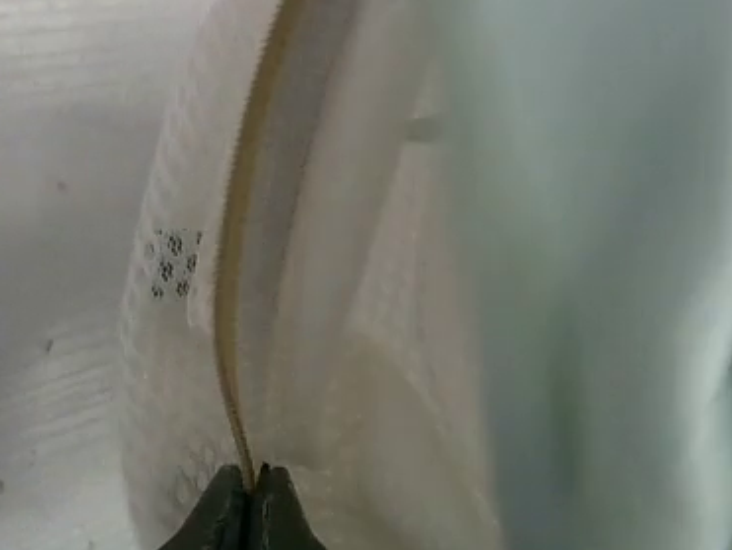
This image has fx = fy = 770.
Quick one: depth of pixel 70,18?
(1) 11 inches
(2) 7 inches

(2)

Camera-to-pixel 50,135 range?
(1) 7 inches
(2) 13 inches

(1)

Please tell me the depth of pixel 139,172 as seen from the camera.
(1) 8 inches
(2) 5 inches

(1)

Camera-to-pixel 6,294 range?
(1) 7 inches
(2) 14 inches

(1)

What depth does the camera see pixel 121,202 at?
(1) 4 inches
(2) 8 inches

(2)

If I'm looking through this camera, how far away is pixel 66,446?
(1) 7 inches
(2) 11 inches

(1)

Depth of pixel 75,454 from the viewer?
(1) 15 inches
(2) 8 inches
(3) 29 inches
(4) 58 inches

(2)

